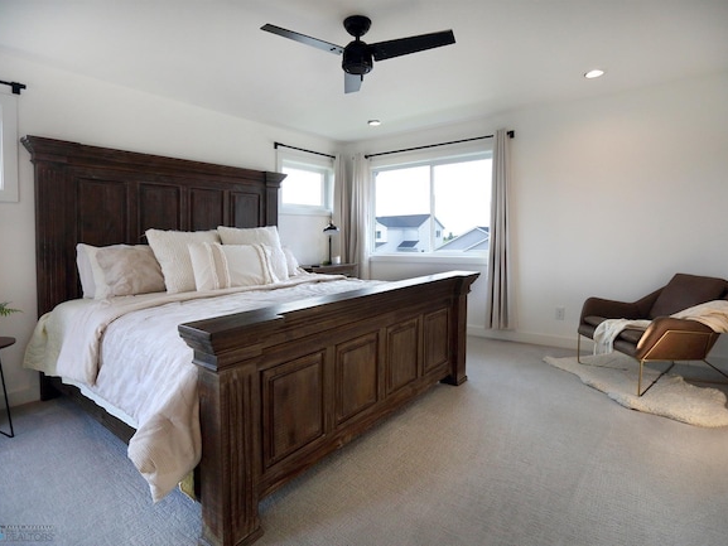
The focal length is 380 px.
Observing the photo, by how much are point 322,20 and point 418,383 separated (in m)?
2.42

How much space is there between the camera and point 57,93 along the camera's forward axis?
9.68 feet

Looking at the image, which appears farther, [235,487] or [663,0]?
[663,0]

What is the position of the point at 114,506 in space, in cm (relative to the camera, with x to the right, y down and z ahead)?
(-108, 101, 169)

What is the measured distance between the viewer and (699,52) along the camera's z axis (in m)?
2.71

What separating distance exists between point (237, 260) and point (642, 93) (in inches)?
152

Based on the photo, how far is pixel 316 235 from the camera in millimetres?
5175

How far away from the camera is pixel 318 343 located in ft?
5.95

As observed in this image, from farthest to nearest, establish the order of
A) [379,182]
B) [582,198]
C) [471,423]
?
[379,182], [582,198], [471,423]

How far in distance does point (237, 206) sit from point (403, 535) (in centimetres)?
343

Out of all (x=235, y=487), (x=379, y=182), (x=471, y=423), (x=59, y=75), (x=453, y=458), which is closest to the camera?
(x=235, y=487)

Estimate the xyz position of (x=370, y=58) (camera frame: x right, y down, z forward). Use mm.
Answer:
(40, -1268, 2258)

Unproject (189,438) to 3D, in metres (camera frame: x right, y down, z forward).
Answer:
(-0.62, 0.59, 1.39)

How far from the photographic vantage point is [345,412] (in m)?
2.00

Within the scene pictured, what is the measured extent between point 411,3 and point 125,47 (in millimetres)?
1950

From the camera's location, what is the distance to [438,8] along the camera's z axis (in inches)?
86.9

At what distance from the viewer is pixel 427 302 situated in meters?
2.66

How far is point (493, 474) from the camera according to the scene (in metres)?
1.85

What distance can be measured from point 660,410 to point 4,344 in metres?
4.09

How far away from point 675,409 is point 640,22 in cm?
248

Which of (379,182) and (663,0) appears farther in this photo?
(379,182)

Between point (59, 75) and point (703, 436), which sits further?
point (59, 75)

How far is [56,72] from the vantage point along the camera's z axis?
2.94 metres
